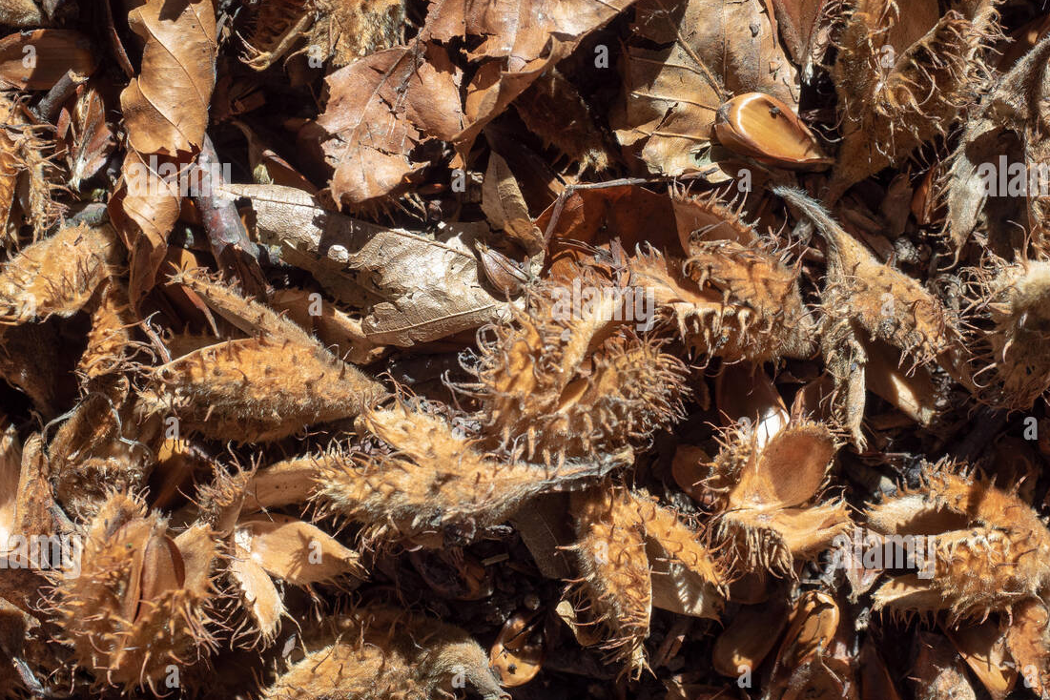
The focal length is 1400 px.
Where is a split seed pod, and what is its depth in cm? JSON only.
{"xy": [438, 483], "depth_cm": 15.4}
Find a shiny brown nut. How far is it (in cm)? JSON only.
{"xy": [767, 132], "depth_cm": 16.4}
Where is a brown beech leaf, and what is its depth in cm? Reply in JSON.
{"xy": [380, 267], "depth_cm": 16.6}
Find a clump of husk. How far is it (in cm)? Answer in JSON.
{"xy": [376, 686], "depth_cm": 16.2}
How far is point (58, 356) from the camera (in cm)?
17.3
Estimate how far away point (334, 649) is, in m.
0.164
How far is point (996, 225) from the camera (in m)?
0.165
